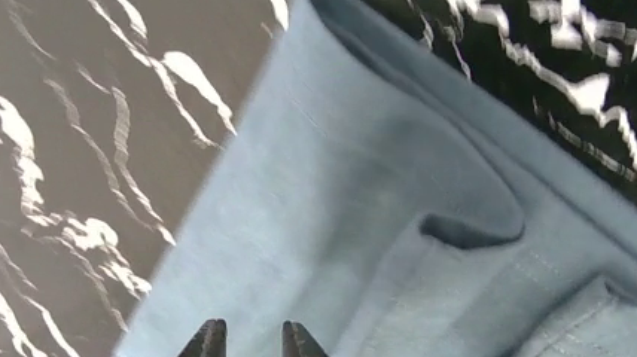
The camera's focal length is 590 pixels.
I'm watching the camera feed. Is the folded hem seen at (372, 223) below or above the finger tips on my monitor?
Above
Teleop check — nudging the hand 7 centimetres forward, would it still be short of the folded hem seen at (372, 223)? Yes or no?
No
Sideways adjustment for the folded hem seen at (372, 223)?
Right: 0.038 metres
